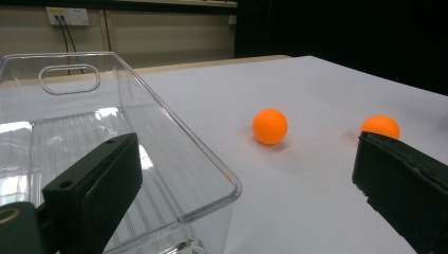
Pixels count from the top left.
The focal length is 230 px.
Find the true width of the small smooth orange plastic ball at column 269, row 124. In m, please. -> Around 0.037 m across.
